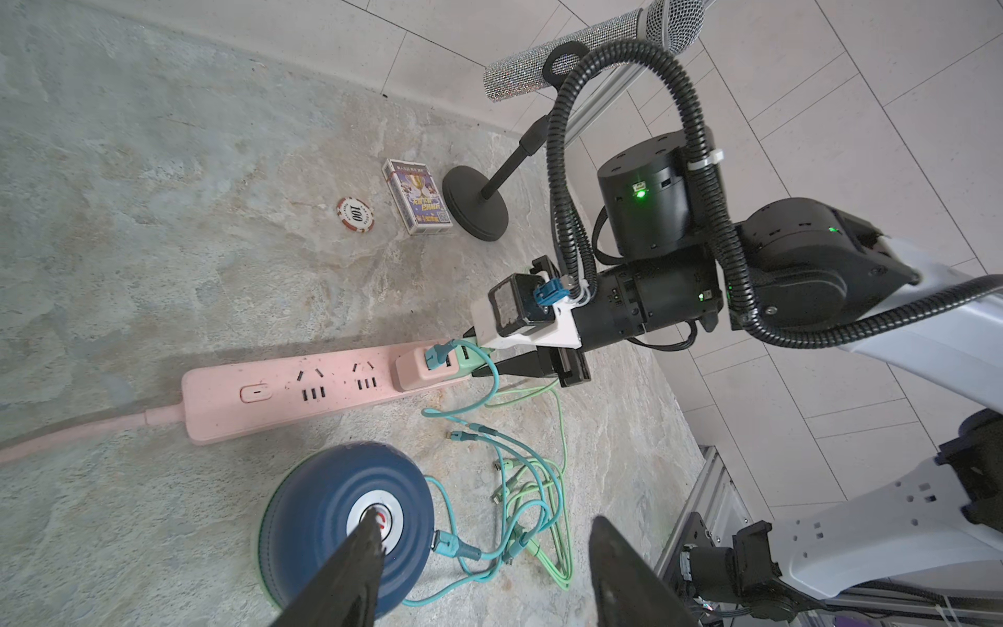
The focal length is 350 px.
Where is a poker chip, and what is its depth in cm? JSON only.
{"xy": [357, 217], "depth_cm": 37.4}
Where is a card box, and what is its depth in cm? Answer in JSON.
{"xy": [418, 196], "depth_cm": 42.3}
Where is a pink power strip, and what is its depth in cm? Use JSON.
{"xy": [283, 392], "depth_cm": 24.7}
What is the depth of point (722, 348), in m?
0.710
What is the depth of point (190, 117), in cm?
30.2
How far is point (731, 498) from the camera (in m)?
0.693
